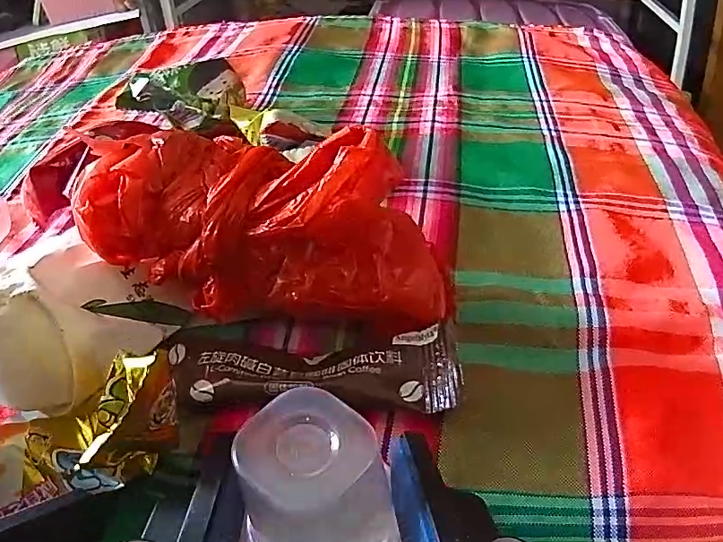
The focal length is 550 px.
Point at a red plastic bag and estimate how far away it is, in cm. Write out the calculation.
Location: (265, 233)
Opposite edges: (79, 227), (417, 227)
Size in pixels = 417 − 79 = 338 px
Physical size ≈ 9.7 cm
Depth = focal length × physical size / size in pixels = 550 × 9.7 / 338 = 15.8 cm
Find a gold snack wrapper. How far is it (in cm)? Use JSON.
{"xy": [111, 439], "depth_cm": 13.2}
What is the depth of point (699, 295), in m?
0.163
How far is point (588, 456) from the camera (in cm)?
13.3
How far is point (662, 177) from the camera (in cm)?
21.4
